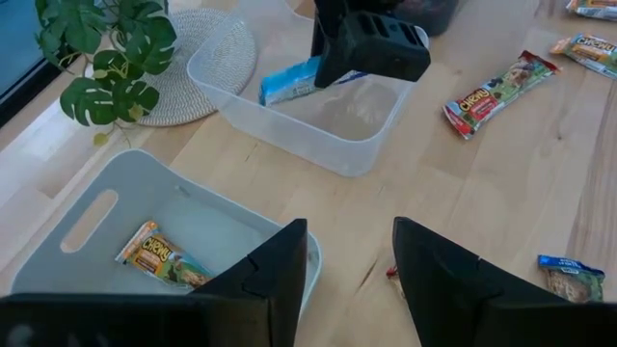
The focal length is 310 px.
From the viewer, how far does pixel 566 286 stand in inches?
9.56

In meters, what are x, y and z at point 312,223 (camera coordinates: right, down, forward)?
(0.002, 0.044, 0.301)

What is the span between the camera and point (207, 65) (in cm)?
32.5

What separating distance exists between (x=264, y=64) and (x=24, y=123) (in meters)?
0.32

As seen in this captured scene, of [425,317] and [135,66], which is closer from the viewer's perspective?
[425,317]

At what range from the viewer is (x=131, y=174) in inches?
10.69

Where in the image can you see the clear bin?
[308,118]

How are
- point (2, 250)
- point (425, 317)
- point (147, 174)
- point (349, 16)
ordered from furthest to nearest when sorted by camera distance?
point (2, 250), point (147, 174), point (349, 16), point (425, 317)

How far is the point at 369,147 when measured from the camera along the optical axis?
263mm

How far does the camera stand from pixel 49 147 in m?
0.37

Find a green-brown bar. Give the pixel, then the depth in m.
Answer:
(158, 255), 0.277 m

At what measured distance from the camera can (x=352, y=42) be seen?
0.621 ft

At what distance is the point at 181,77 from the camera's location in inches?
15.44

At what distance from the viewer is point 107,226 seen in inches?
10.80

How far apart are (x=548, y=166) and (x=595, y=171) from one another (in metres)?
0.04

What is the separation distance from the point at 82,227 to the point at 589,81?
21.84 inches

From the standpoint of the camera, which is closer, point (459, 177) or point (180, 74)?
point (459, 177)

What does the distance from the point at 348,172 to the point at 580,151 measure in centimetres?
23.1

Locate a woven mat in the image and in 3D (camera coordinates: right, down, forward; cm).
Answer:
[181,94], at (-15.8, -10.0, 38.0)

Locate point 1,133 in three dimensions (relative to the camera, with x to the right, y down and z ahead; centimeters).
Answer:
(-39.2, -5.5, 39.1)
